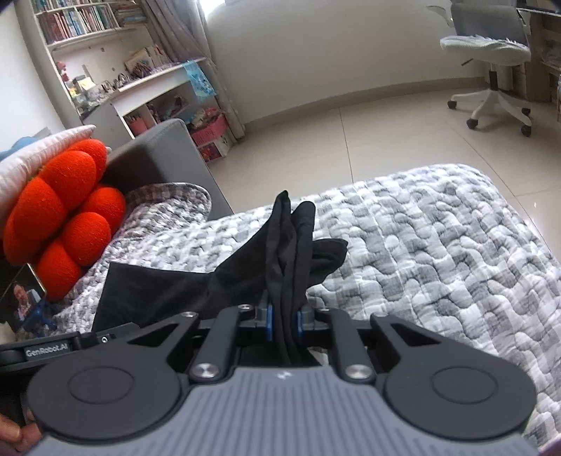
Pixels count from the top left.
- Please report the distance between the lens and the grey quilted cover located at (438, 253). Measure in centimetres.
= 20.1
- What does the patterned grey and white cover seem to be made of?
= It seems to be made of quilted fabric.
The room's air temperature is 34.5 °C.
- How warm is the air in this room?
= The air in the room is 34.5 °C.
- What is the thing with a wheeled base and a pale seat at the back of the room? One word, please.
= Chair
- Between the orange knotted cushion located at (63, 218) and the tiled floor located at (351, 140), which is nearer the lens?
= orange knotted cushion
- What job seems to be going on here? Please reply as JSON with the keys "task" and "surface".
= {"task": "handling a piece of black cloth", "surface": "patterned quilted cover"}
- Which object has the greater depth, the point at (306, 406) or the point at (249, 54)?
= point at (249, 54)
